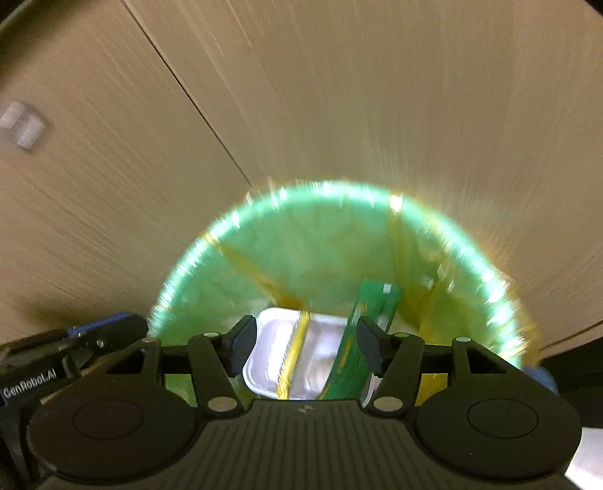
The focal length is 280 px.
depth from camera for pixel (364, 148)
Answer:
7.3 inches
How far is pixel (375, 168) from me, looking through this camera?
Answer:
7.7 inches
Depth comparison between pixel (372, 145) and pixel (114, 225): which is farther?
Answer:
Pixel (114, 225)
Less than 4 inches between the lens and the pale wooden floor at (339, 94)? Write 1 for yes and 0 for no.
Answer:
0
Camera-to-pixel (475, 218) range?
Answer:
6.5 inches
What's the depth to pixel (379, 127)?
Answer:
6.3 inches
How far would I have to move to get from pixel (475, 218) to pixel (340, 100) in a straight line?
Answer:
4.7 inches
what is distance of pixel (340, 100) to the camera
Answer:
6.3 inches
